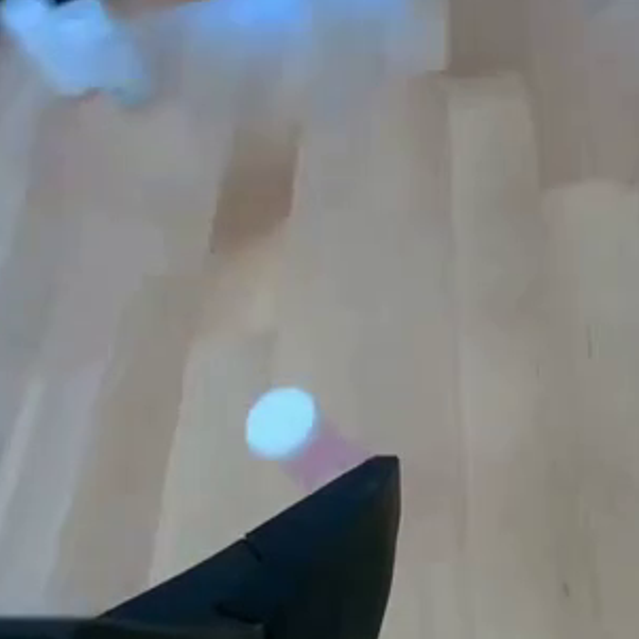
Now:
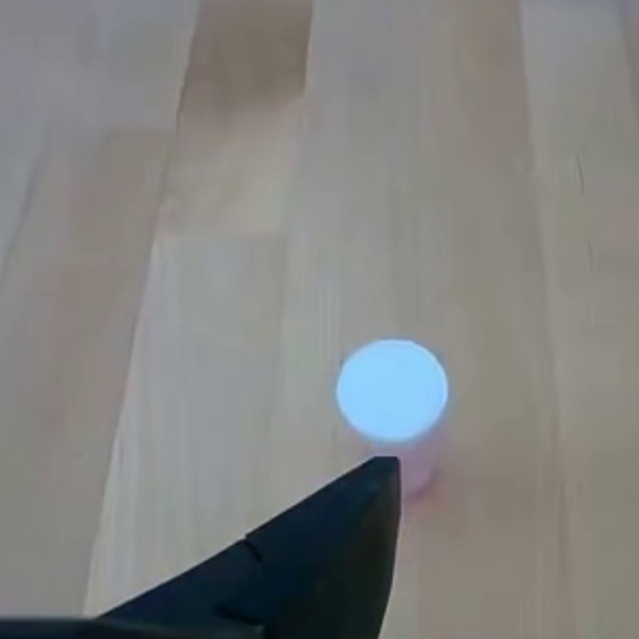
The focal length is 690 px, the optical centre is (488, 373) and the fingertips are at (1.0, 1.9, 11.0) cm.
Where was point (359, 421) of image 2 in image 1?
[263, 449]
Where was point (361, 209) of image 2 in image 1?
[326, 297]
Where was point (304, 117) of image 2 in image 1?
[291, 236]
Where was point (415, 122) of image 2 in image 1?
[368, 222]
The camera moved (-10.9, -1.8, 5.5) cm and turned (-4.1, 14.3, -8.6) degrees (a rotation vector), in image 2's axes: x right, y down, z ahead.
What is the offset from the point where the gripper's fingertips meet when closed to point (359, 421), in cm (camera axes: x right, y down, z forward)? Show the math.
Same point in image 1: (263, 449)
Lens distortion: small
Without the rotation = (263, 449) rotated by (4.1, -14.3, 8.6) degrees = (46, 353)
Disparity in x = 46 − 359 = -313 px
Pixels from centre = 46 − 488 = -442 px
Depth = (focal length × move right − pixels from centre × move ahead) ÷ disparity = (690 × (-10.9) − (-442) × 5.5) ÷ (-313) = (-7521 − (-2431)) ÷ (-313) = -5090 ÷ (-313) = 16.3 cm
Right of the camera = (x − centre x) × depth ÷ focal length = (359 − 488) × 16.3 ÷ 690 = -3.0 cm
Down from the camera = (y − centre y) × depth ÷ focal length = (421 − 373) × 16.3 ÷ 690 = 1.1 cm
From the fingertips = (right, down, depth) − fingertips = (-3.0, 1.1, 16.3) − (1.0, 1.9, 11.0) = (-4.0, -0.8, 5.3) cm
Between the fingers? no
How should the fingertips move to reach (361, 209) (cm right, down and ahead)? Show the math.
Same point in image 1: (326, 297)
Lens distortion: small
Without the rotation = (326, 297) rotated by (4.1, -14.3, 8.6) degrees = (145, 197)
Disparity in x = 145 − 361 = -216 px
Pixels from centre = 145 − 488 = -343 px
Depth = (focal length × move right − pixels from centre × move ahead) ÷ disparity = (690 × (-10.9) − (-343) × 5.5) ÷ (-216) = (-7521 − (-1886.5)) ÷ (-216) = -5634.5 ÷ (-216) = 26.1 cm
Right of the camera = (x − centre x) × depth ÷ focal length = (361 − 488) × 26.1 ÷ 690 = -4.8 cm
Down from the camera = (y − centre y) × depth ÷ focal length = (209 − 373) × 26.1 ÷ 690 = -6.2 cm
From the fingertips = (right, down, depth) − fingertips = (-4.8, -6.2, 26.1) − (1.0, 1.9, 11.0) = (-5.8, -8.1, 15.1) cm
Between the fingers? no
